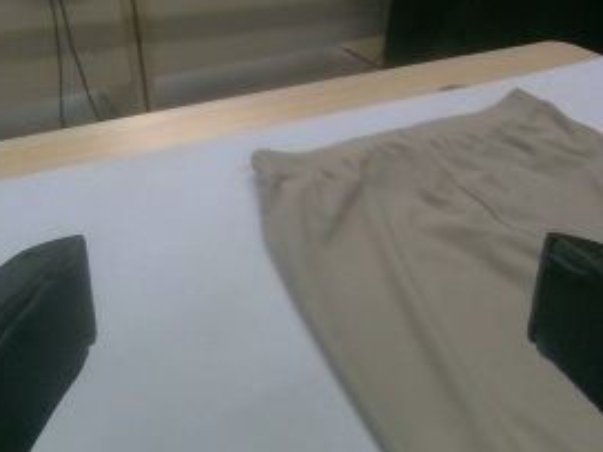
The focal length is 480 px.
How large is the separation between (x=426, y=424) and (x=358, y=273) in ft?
0.281

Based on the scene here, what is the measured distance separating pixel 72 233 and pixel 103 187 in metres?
0.046

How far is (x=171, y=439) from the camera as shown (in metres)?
0.189

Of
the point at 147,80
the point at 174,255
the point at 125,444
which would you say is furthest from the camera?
the point at 147,80

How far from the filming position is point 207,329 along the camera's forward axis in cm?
23.0

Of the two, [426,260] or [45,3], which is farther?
[45,3]

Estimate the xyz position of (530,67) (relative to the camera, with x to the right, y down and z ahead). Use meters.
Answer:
(0.265, -0.185, 0.580)

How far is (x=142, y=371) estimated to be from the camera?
21.0 centimetres

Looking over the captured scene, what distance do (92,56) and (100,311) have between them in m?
1.297

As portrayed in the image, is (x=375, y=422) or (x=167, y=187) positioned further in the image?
(x=167, y=187)

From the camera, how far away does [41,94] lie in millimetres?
1286

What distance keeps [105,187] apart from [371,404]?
0.213 meters

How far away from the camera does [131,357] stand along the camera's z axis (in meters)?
0.215

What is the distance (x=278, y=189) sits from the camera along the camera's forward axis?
30.3 centimetres

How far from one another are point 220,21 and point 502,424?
149.5 cm

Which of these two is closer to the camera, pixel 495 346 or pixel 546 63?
pixel 495 346

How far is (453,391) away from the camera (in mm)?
217

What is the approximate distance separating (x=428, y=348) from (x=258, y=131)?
217 millimetres

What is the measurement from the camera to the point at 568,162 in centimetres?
36.2

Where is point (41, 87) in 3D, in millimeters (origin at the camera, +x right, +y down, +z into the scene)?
(-724, -385, 1275)

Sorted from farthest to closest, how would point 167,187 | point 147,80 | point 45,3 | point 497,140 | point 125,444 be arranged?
point 147,80
point 45,3
point 497,140
point 167,187
point 125,444

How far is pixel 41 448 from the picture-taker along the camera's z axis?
180mm

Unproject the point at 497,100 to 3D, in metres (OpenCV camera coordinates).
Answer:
(0.176, -0.113, 0.449)
